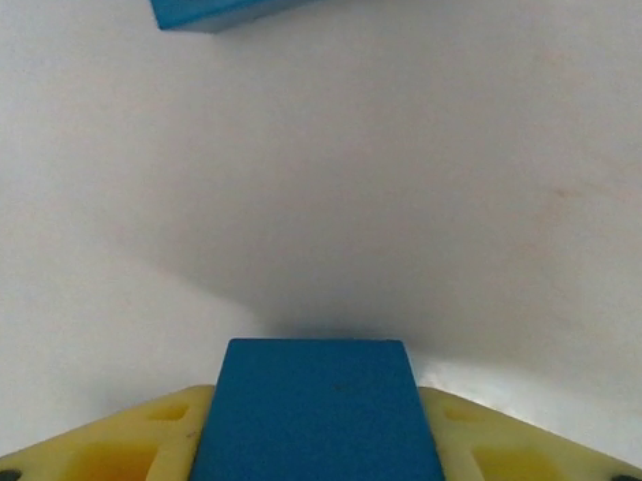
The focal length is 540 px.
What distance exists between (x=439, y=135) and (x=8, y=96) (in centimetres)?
8.5

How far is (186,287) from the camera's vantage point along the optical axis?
11.2 centimetres

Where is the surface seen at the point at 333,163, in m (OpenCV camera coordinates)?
(0.002, -0.014, 0.097)

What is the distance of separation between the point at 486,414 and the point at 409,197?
0.04 m

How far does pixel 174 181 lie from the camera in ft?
0.34

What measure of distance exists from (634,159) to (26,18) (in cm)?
11.1

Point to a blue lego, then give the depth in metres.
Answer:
(310, 442), 0.069 metres

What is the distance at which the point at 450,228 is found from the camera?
0.10 meters

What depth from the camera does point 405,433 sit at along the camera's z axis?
0.242ft

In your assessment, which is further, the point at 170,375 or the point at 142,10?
the point at 170,375

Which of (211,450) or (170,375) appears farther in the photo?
(170,375)

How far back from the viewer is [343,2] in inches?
3.43

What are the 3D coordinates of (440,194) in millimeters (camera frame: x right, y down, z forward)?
(21, -8, 95)

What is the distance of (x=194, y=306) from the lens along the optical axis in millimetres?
113

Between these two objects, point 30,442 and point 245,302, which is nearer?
point 245,302

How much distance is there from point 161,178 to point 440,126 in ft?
0.18

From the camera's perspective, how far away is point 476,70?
8.7 cm

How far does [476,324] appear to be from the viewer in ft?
0.33
